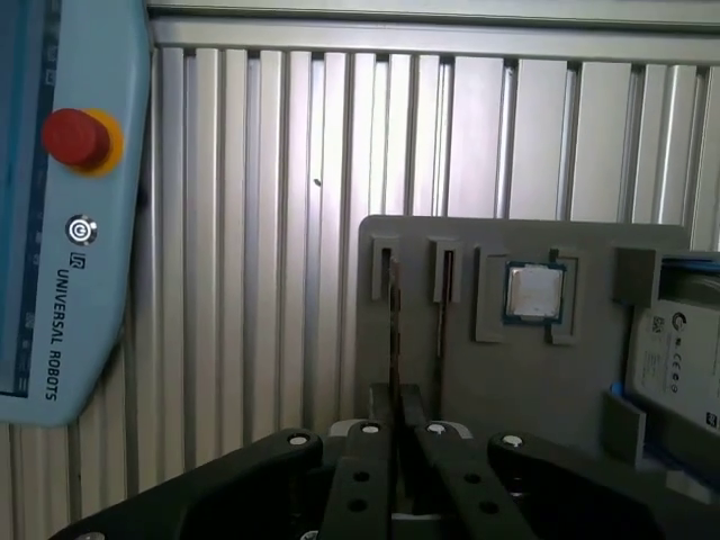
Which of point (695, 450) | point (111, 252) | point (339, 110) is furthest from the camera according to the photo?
point (339, 110)

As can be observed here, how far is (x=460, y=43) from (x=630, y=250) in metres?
0.158

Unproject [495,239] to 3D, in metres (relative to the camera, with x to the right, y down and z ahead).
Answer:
(0.082, -0.022, 0.269)

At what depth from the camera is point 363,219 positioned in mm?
271

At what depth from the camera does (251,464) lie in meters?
0.097

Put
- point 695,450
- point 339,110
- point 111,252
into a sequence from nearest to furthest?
1. point 695,450
2. point 111,252
3. point 339,110

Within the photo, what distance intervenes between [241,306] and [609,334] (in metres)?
0.232

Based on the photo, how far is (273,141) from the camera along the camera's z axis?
0.275 metres

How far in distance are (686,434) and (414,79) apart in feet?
0.803

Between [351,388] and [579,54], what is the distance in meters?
0.250

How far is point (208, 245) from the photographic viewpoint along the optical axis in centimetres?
28.2

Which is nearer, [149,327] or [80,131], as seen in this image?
[80,131]

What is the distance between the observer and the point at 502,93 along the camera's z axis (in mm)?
270

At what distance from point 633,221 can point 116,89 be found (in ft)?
1.029

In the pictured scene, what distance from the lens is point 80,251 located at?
0.819ft

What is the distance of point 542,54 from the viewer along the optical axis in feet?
0.874

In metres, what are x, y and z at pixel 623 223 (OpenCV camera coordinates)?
(0.161, -0.032, 0.269)

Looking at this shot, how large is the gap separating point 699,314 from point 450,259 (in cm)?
12.5

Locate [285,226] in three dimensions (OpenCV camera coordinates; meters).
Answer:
(-0.048, -0.031, 0.280)

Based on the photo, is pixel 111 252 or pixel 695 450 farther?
pixel 111 252

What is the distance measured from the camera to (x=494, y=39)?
10.46 inches

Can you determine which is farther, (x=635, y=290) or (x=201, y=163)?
(x=201, y=163)

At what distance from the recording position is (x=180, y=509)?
0.081 meters
